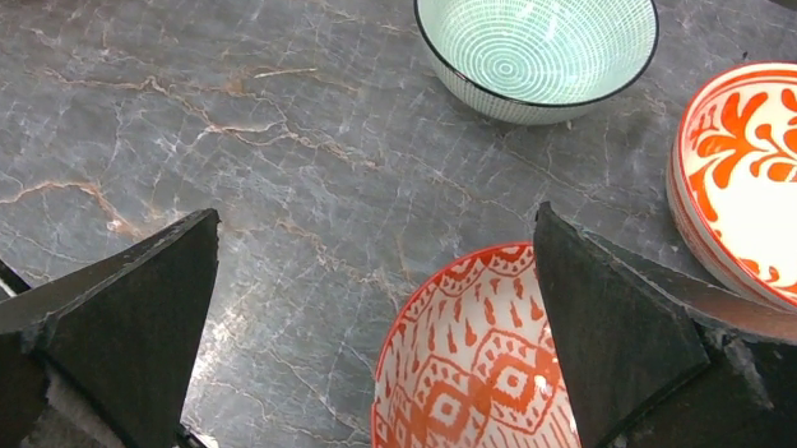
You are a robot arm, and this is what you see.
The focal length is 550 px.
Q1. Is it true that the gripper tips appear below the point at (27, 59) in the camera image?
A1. yes

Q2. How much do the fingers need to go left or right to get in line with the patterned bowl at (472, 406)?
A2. right by 0.038 meters

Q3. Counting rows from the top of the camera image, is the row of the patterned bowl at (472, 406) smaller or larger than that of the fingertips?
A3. larger

